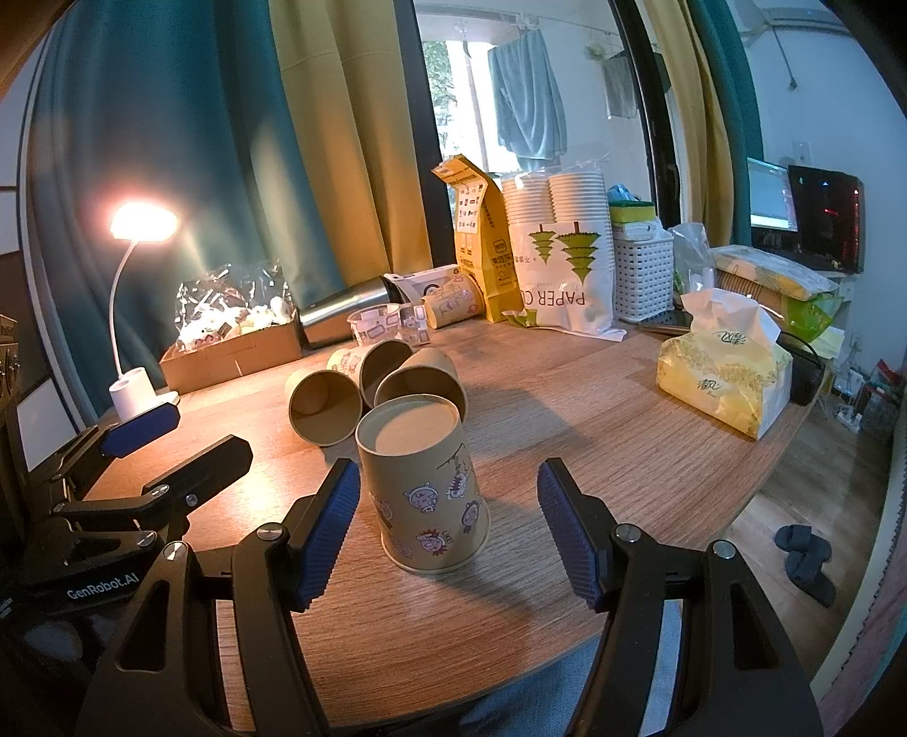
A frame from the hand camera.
Operator: Which object lies further away from the lens, the paper cup located at (420, 485) or the yellow tissue pack located at (732, 375)?
Robot: the yellow tissue pack
Operator: How far back from the lens is the yellow carton located at (480, 218)? A rough figure will do.
Robot: 46 cm
Operator: Jaw opening for the paper cup located at (420, 485)? A rough figure will do.
Robot: 5 cm
